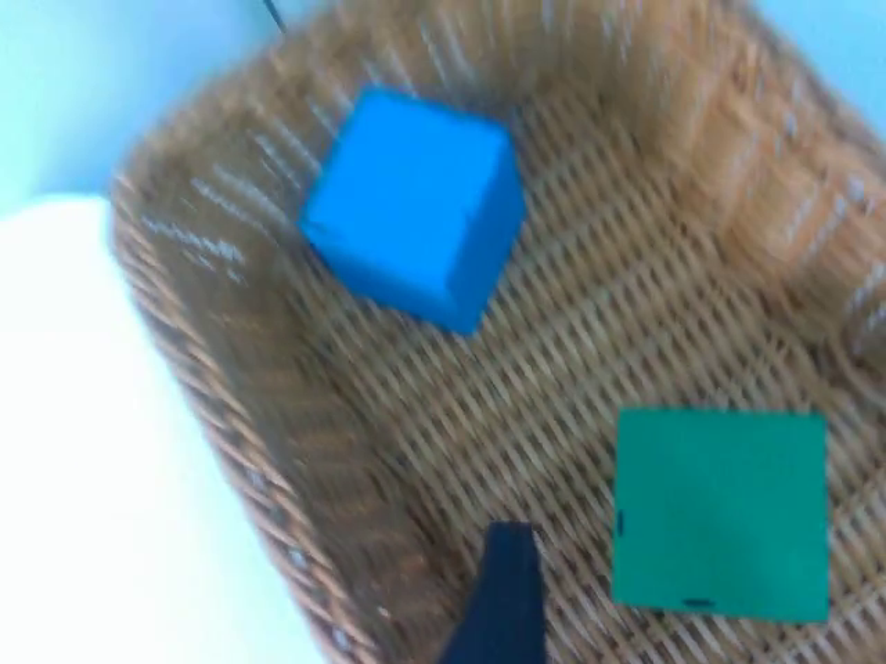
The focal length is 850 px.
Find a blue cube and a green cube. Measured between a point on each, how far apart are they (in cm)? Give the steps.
Blue cube: at (413, 208), depth ≈ 25.0 cm
Green cube: at (720, 511), depth ≈ 21.0 cm
Difference in the image plane ≈ 11.2 cm
Depth difference = 25.0 - 21.0 = 4.0 cm
Distance = sqrt(difference in the image plane^2 + depth difference^2) = sqrt(11.2^2 + 4.0^2) = 11.9 cm
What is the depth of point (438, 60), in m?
0.293
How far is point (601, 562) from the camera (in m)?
0.262
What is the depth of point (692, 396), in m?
0.270
